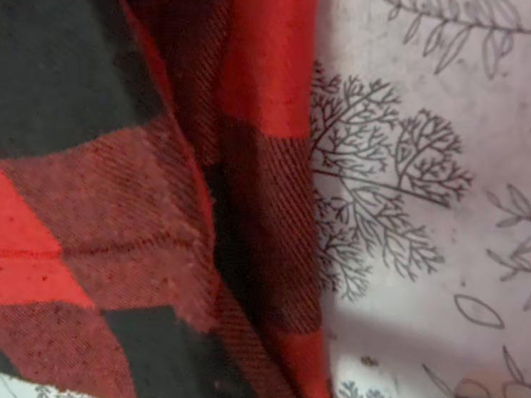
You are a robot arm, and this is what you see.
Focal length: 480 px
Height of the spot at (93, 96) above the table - 0.03 m
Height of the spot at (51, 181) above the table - 0.03 m
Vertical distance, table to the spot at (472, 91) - 0.00 m
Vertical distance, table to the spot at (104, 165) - 0.03 m
